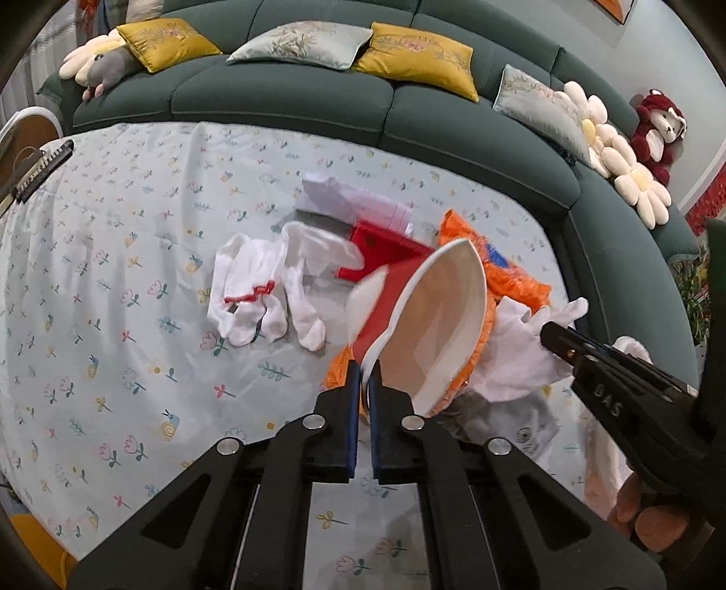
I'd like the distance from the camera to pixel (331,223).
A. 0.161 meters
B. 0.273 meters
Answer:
B.
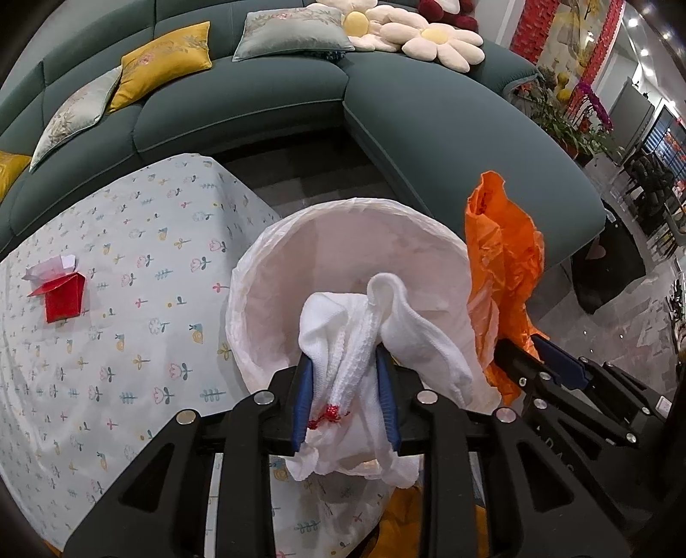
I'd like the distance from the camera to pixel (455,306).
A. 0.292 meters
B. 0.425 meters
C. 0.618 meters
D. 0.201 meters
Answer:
A.
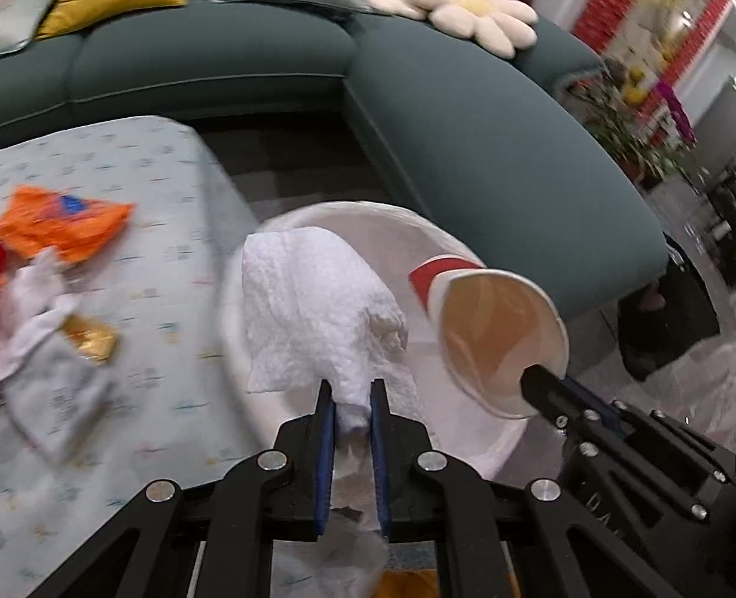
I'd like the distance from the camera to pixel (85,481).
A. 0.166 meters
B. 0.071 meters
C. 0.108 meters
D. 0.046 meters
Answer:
A.
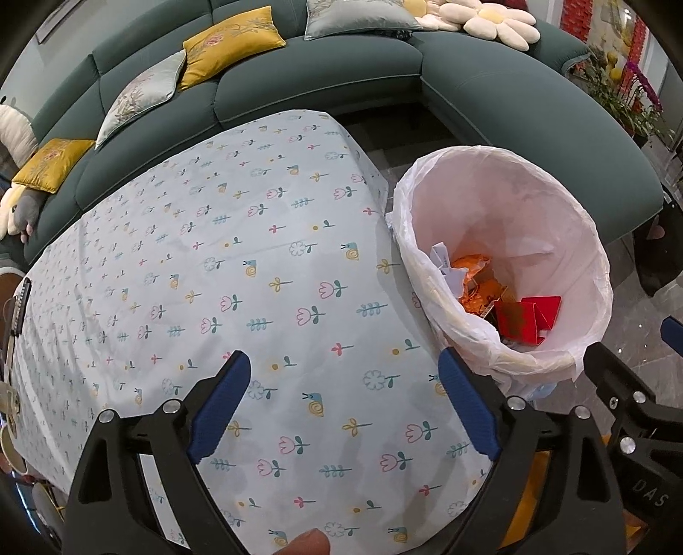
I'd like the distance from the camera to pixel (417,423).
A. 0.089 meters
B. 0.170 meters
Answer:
B.
